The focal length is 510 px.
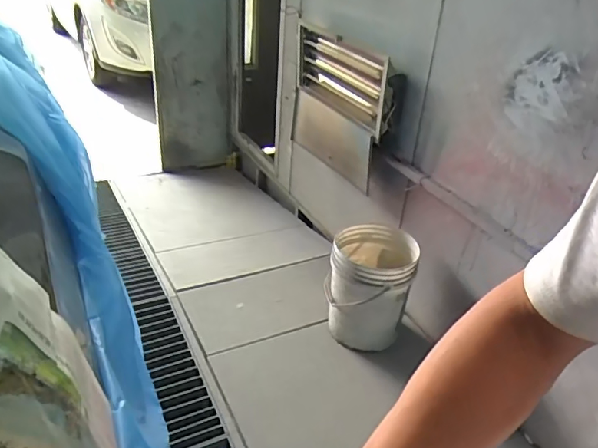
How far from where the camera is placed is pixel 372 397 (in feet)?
5.324

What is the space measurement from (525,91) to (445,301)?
30.75 inches

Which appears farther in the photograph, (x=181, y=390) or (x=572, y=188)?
(x=181, y=390)

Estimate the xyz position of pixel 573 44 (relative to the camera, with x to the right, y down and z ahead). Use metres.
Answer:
(0.667, -0.436, 1.199)

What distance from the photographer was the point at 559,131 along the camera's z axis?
1.285 meters

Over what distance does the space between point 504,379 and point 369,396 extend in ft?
4.361

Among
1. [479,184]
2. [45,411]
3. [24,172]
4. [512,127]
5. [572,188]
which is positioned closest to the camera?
[45,411]

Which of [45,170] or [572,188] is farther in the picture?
[572,188]

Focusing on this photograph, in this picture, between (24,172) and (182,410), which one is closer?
(24,172)

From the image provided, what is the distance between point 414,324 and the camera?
1.894 m

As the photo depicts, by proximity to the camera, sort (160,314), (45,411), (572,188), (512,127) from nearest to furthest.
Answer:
(45,411)
(572,188)
(512,127)
(160,314)

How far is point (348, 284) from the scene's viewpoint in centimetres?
165.3

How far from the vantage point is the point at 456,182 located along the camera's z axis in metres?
1.650

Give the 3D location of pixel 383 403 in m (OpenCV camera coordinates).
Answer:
(0.270, 0.574, 1.601)

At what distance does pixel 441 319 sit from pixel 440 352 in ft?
4.935

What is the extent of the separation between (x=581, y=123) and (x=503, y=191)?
0.317 m

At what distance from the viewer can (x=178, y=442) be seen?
140.4 centimetres

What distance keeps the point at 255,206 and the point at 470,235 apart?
4.658ft

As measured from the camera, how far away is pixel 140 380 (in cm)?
78.9

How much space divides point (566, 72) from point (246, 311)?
1312 millimetres

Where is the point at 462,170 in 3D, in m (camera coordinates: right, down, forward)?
(0.536, -0.174, 1.632)

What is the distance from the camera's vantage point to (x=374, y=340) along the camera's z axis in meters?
1.787

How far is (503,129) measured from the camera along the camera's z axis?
1439 millimetres
